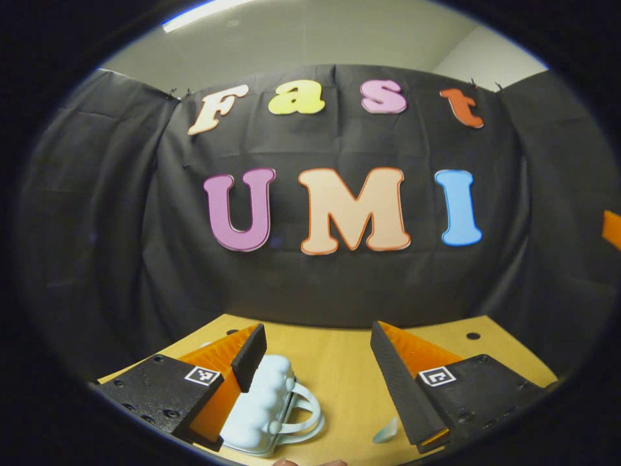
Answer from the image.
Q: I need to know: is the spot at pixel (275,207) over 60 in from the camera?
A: No
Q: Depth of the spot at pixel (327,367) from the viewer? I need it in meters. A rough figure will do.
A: About 0.43 m
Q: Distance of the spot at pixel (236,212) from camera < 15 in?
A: No
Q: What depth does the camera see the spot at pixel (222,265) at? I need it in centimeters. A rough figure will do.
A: About 71 cm
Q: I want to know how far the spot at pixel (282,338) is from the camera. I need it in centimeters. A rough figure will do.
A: About 58 cm
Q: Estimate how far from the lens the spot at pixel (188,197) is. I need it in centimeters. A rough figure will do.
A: About 71 cm
